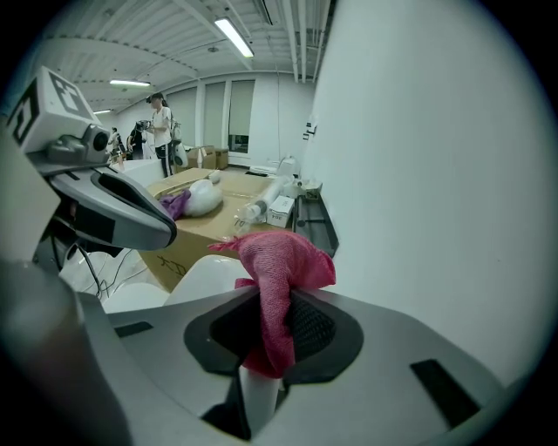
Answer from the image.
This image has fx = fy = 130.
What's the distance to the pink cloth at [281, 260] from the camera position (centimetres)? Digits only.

10.0

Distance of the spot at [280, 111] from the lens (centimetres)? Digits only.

278.5

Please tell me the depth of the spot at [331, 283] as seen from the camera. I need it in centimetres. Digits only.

11.6

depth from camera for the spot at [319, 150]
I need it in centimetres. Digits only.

75.2

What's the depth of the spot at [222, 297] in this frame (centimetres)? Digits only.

7.6

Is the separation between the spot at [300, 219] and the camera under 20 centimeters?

no

